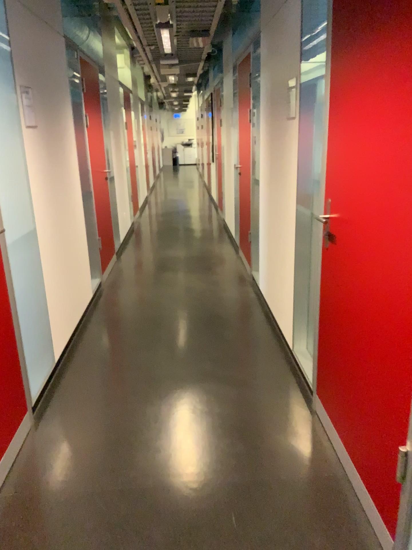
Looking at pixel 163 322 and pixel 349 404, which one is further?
pixel 163 322

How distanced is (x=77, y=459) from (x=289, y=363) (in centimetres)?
143

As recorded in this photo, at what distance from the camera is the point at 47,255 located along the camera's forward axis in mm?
2781

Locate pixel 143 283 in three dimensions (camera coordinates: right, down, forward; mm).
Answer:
(-608, 145, 4555)

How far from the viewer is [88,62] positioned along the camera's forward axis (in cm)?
420

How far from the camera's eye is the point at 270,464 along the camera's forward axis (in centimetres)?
206

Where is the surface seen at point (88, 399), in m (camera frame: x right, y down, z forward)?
(-0.66, 0.74, 2.59)

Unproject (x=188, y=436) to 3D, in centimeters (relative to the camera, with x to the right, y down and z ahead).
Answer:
(-8, 82, 227)

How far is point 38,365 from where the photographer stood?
2.52 m

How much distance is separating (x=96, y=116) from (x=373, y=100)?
3510mm

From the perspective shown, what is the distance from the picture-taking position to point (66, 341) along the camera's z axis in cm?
319

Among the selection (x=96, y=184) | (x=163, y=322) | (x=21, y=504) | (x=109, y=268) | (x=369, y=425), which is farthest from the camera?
(x=109, y=268)

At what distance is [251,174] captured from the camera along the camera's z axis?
14.2 feet

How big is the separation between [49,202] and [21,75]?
2.44ft

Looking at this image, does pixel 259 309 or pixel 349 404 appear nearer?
pixel 349 404

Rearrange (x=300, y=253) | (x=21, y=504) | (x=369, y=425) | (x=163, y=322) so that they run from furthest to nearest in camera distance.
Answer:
(x=163, y=322) → (x=300, y=253) → (x=21, y=504) → (x=369, y=425)

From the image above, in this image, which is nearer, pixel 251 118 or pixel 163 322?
pixel 163 322

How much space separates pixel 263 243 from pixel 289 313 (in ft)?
1.90

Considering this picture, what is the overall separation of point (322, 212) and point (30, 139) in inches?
66.3

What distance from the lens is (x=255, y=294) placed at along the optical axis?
4266 millimetres

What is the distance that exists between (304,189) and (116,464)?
1.71 meters

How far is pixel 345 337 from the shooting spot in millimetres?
1918

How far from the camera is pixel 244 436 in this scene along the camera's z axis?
2.25 metres
